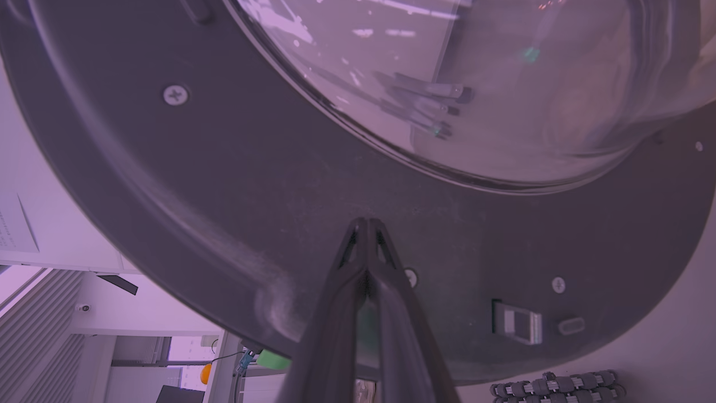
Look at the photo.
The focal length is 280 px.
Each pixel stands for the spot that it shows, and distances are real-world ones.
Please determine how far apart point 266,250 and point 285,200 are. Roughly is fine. approximately 0.02 m
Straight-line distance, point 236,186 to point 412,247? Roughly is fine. approximately 0.07 m
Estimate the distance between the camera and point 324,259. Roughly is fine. approximately 0.10 m
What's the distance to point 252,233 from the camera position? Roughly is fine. approximately 0.10 m
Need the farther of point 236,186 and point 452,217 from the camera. point 452,217
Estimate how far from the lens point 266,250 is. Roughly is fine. approximately 0.10 m
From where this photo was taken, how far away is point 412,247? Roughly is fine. approximately 0.11 m
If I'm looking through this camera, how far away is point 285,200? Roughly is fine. approximately 0.10 m
